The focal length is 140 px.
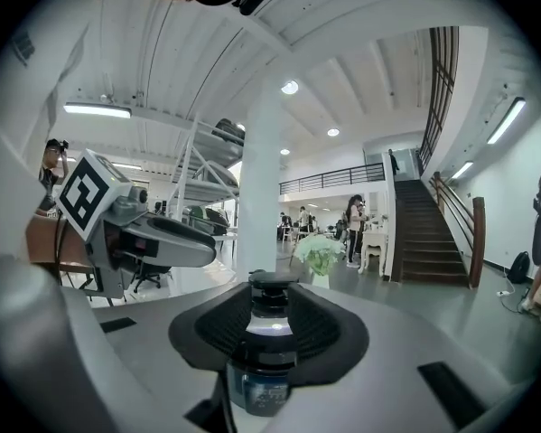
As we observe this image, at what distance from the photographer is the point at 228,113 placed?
189.8 cm

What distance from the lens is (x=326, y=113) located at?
5077mm

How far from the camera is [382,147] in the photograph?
5.012 m

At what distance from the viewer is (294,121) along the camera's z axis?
18.971ft

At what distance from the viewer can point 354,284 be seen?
1.820 metres

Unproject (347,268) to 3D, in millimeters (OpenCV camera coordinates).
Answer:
(1592, 1087, 2519)

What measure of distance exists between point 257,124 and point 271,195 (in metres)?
0.636

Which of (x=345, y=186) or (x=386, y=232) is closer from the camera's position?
(x=386, y=232)

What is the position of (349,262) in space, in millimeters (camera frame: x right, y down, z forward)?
(1737, 1019, 2699)

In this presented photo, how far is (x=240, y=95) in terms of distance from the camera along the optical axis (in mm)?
1545

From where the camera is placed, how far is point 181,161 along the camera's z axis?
1.422 metres

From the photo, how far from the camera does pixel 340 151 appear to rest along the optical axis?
633.8cm

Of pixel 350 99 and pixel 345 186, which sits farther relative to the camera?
pixel 345 186

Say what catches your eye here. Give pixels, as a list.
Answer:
- cooker (265,388)

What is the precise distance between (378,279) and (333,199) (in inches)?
206.92

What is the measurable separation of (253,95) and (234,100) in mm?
784

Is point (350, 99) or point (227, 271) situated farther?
point (350, 99)

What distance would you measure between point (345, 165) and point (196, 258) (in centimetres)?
760.2
